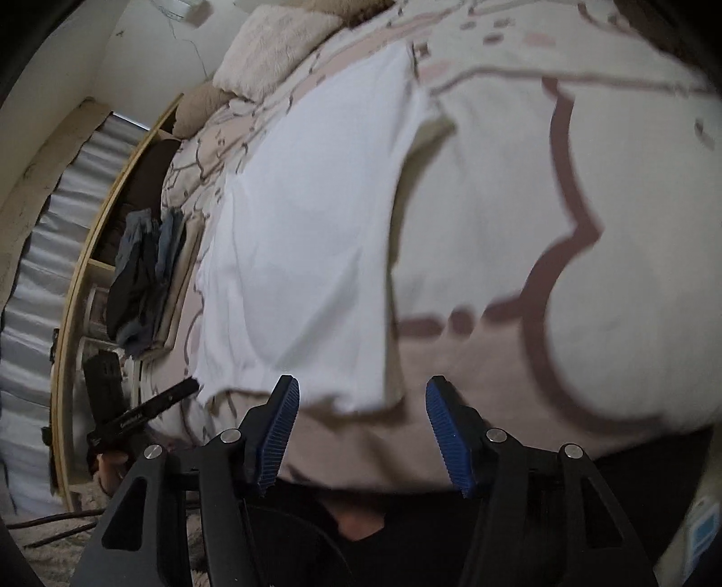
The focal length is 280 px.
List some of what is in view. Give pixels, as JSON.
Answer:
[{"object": "fluffy pillow", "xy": [275, 45]}]

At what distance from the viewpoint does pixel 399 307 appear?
5.57 inches

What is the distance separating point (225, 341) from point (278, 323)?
11.4 cm

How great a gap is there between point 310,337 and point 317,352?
12 millimetres

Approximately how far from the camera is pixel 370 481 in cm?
12.8

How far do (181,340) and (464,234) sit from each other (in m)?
0.46

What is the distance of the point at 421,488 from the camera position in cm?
11.1

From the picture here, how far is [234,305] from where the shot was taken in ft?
0.91

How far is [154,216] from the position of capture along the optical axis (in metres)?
0.78

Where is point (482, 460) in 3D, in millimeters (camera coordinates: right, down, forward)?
(34, 43, 67)

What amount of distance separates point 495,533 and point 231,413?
257mm

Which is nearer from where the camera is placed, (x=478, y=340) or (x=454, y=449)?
(x=454, y=449)

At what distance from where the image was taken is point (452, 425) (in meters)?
0.08

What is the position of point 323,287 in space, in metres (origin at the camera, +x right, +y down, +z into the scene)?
(-0.026, -0.015, 0.178)

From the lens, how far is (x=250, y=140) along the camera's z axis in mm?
549

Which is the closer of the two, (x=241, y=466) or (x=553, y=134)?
(x=241, y=466)

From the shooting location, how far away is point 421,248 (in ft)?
0.47

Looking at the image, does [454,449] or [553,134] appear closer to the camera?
[454,449]
